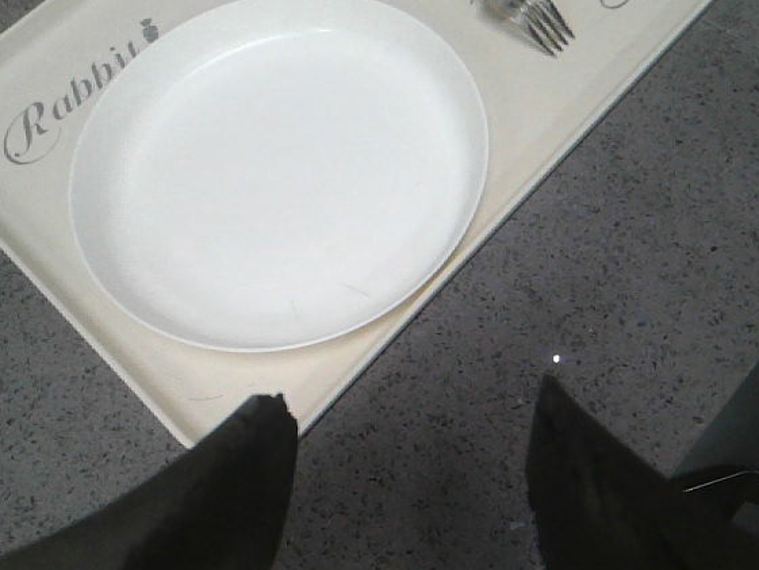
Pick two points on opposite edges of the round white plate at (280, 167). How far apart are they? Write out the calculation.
True size: about 18.1 cm
Edges: (72, 173), (485, 173)
Size in the image = 485 - 72 = 413 px
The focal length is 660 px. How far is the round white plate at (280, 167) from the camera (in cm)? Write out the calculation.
Distance from the camera = focal length * true size / size in the image = 660 * 18.1 / 413 = 28.9 cm
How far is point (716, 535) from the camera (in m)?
0.075
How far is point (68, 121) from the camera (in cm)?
33.3
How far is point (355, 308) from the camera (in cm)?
27.3
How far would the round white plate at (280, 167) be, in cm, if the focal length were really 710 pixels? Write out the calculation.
Distance from the camera = focal length * true size / size in the image = 710 * 18.1 / 413 = 31.1 cm
